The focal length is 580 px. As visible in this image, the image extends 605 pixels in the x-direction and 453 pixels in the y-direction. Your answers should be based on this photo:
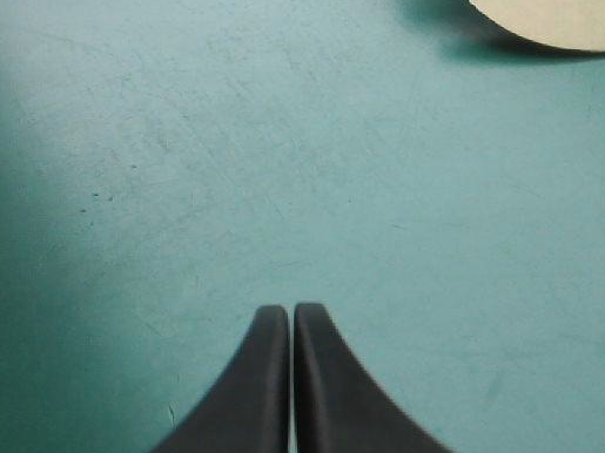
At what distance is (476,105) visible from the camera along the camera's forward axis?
38.6cm

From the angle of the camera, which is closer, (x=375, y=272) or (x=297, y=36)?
(x=375, y=272)

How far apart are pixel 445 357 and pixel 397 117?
0.556 ft

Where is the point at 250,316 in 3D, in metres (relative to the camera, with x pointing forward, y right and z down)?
(0.293, -0.026, 0.045)

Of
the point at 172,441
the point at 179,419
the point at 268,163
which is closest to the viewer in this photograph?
the point at 172,441

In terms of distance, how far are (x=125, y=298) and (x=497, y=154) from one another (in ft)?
0.762

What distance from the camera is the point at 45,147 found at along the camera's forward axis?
14.94 inches

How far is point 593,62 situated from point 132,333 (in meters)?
0.352

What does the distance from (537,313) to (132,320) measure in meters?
0.199

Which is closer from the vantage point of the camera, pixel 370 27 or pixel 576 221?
pixel 576 221

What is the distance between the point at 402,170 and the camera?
352 mm

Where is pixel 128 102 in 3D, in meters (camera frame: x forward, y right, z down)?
(0.405, -0.123, -0.088)

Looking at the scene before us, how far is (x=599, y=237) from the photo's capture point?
1.033 ft

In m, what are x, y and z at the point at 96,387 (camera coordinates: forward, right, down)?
(0.273, -0.095, 0.075)

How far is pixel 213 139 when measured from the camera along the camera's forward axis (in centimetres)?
37.8

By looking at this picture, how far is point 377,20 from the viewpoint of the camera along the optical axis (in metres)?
0.456

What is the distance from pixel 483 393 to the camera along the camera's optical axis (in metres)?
0.264

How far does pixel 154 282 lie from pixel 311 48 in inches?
8.89

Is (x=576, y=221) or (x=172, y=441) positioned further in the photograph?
(x=576, y=221)

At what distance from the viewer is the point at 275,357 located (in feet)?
0.308

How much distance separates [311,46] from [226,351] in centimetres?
25.6

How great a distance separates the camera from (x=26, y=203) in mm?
348

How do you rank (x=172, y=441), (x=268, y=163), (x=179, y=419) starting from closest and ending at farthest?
(x=172, y=441), (x=179, y=419), (x=268, y=163)
